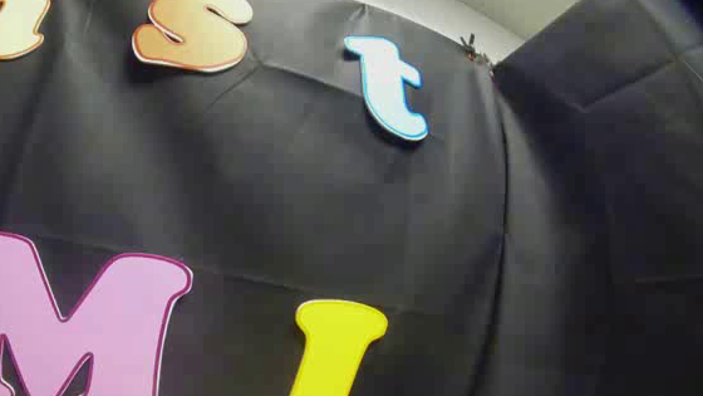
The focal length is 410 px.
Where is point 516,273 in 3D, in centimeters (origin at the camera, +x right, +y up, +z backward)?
(36.2, -14.8, -79.2)

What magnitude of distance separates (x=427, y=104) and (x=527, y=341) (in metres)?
0.56

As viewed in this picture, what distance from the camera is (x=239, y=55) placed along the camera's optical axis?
0.64 meters

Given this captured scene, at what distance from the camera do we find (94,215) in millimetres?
462

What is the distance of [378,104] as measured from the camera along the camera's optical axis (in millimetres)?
763

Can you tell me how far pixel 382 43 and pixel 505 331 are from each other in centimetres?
69.9

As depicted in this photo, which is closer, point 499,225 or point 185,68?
point 185,68

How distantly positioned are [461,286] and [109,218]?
630mm

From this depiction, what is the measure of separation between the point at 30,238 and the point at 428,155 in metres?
0.71

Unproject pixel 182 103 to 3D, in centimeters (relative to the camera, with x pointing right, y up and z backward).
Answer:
(-24.2, 17.2, -57.0)

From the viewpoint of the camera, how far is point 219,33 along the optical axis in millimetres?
641

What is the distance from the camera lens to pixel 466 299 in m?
0.75

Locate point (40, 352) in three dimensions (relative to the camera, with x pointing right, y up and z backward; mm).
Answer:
(-398, -225, -375)

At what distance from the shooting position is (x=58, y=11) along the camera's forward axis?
51.7 cm

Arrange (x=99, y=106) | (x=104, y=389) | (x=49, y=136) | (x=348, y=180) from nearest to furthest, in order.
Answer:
(x=104, y=389)
(x=49, y=136)
(x=99, y=106)
(x=348, y=180)

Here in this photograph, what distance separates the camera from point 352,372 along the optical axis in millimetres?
600

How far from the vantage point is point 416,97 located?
0.83 meters

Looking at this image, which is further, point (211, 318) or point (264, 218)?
point (264, 218)

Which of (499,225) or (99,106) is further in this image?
(499,225)

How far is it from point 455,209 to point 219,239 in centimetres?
47.1

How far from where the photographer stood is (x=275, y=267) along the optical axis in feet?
1.88

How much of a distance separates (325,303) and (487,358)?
396mm

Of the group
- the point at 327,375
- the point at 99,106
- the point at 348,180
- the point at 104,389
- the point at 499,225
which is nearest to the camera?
the point at 104,389
